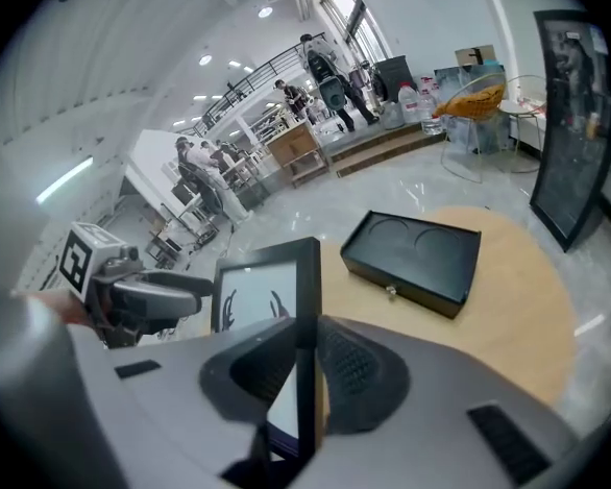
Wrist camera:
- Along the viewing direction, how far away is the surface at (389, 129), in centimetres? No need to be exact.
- ~164 cm
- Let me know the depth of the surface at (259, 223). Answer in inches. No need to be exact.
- ~82 in
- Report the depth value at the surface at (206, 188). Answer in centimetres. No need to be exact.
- ~191 cm
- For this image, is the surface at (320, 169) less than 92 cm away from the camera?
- no
